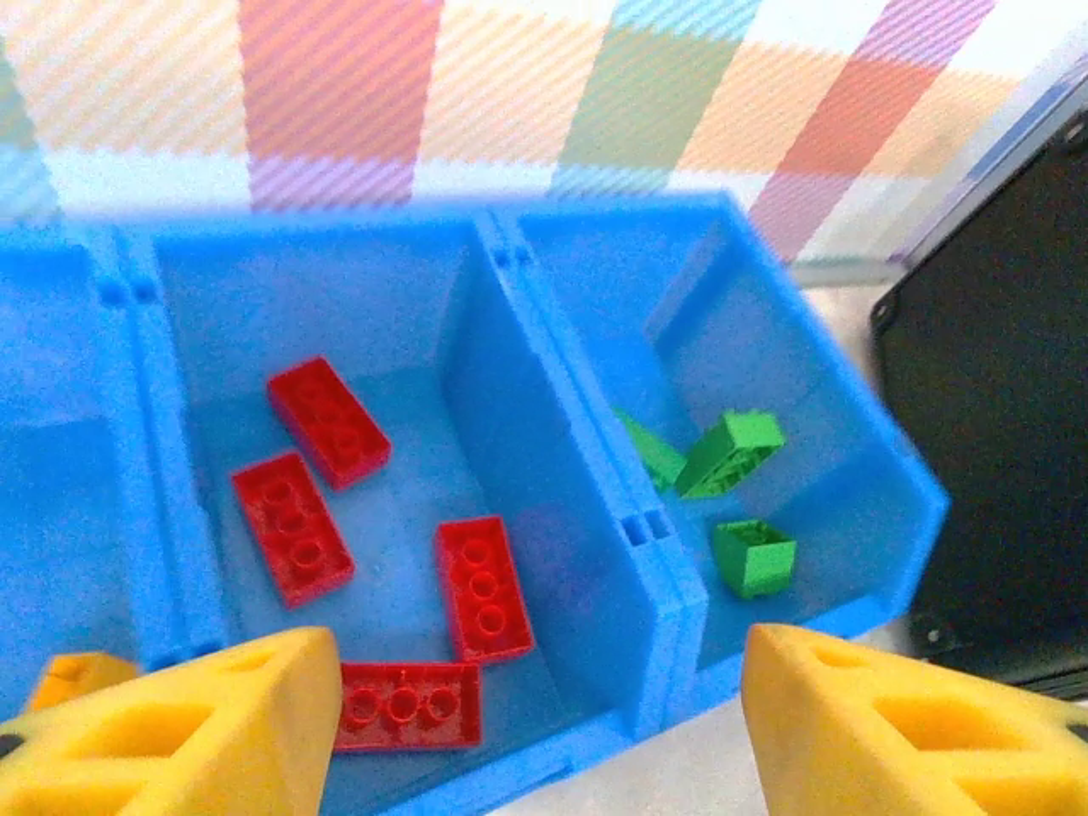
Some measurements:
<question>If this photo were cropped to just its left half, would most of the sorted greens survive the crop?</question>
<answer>no</answer>
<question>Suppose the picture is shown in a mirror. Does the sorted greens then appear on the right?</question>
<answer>no</answer>
